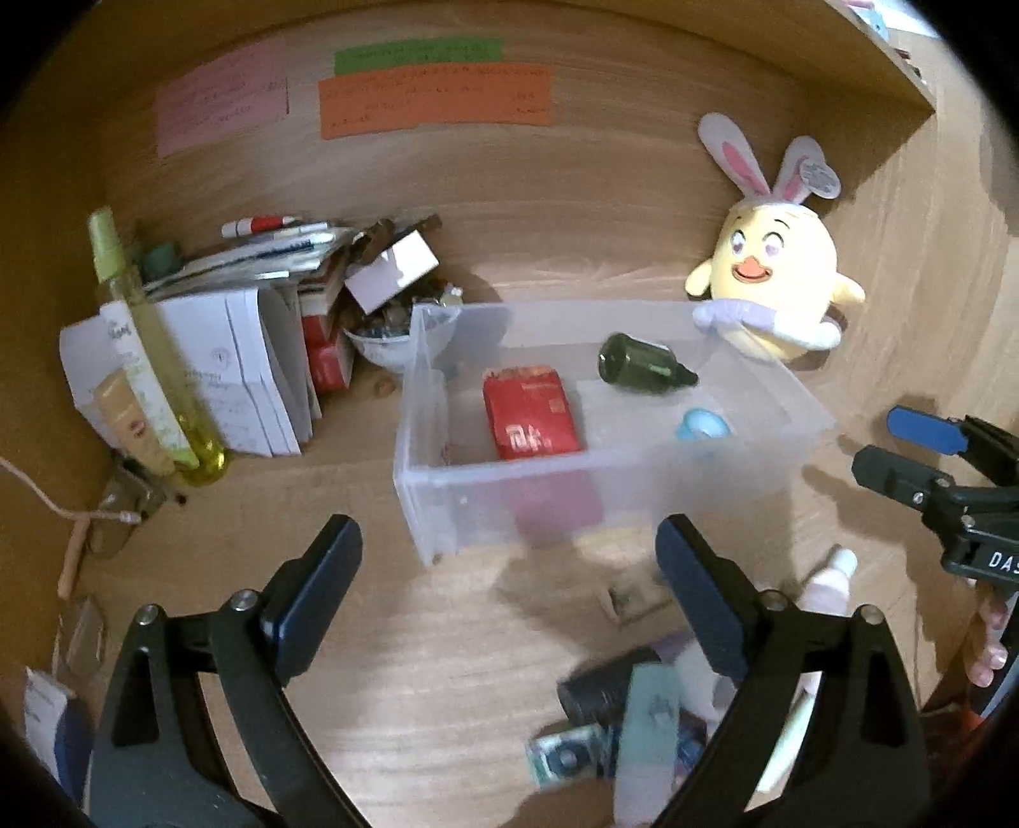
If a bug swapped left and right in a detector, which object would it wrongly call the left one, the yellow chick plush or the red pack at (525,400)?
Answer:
The yellow chick plush
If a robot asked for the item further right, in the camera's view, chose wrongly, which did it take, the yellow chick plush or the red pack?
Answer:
The red pack
